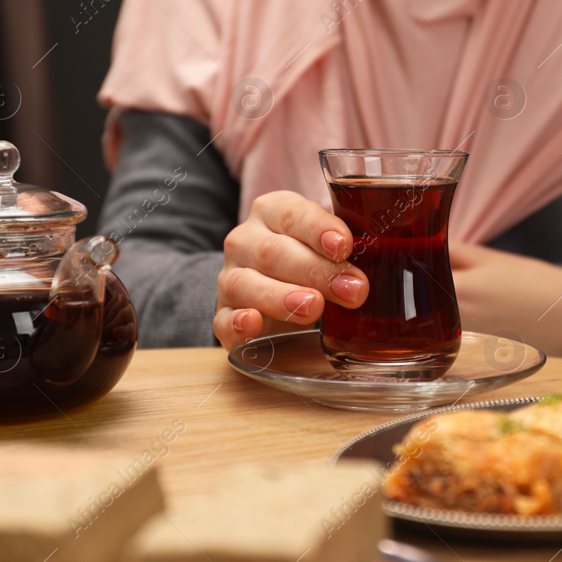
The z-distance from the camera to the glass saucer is 24 inches.
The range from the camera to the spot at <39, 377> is 23 inches.
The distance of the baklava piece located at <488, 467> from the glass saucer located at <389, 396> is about 5 inches.
